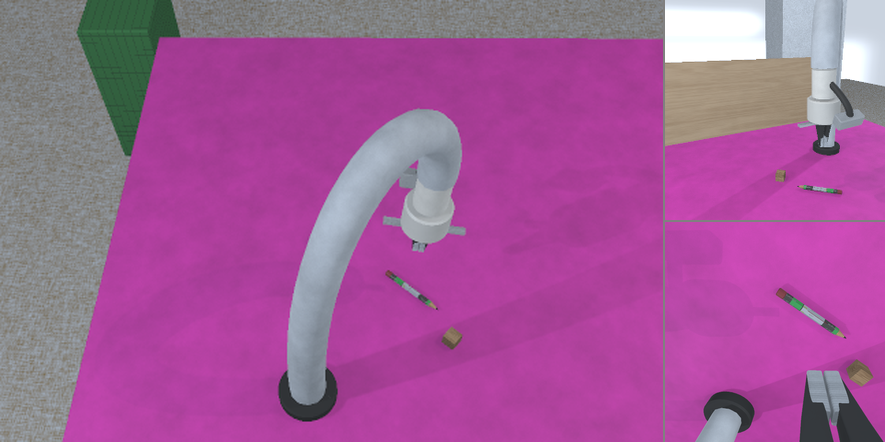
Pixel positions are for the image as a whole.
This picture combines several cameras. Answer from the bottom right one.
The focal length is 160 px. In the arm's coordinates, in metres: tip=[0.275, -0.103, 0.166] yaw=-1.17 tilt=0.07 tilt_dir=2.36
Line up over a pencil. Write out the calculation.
Pencil: at (809, 312)
Going straight down, the gripper lands at: (814, 309)
Gap right in the picture: about -0.007 m
Gap up in the picture: about -0.001 m
Picture right, in the arm's axes = (cos(yaw), sin(yaw)) = (cos(-1.17), sin(-1.17)) = (0.390, -0.921)
Picture up, in the arm's axes = (-sin(yaw), cos(yaw)) = (0.921, 0.390)
Move = gap right * picture right + gap up * picture up = -0.007 * (0.390, -0.921) + (-0.001) * (0.921, 0.390) = (-0.004, 0.006) m
Target = tip + move = (0.275, -0.103) + (-0.004, 0.006) = (0.271, -0.097) m
Distance to move = sqrt((-0.004)^2 + 0.006^2) = 0.007 m
Lined up before the move (within 0.02 m)? 0.007 < 0.02, so yes
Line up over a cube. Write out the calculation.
Cube: at (859, 373)
Going straight down, the gripper lands at: (814, 309)
Gap right in the picture: about 0.064 m
Gap up in the picture: about -0.079 m
Picture right, in the arm's axes = (cos(yaw), sin(yaw)) = (cos(-1.17), sin(-1.17)) = (0.390, -0.921)
Picture up, in the arm's axes = (-sin(yaw), cos(yaw)) = (0.921, 0.390)
Move = gap right * picture right + gap up * picture up = 0.064 * (0.390, -0.921) + (-0.079) * (0.921, 0.390) = (-0.048, -0.090) m
Target = tip + move = (0.275, -0.103) + (-0.048, -0.090) = (0.227, -0.193) m
Distance to move = sqrt((-0.048)^2 + (-0.090)^2) = 0.102 m
Lined up before the move (within 0.02 m)? 0.102 >= 0.02, so no
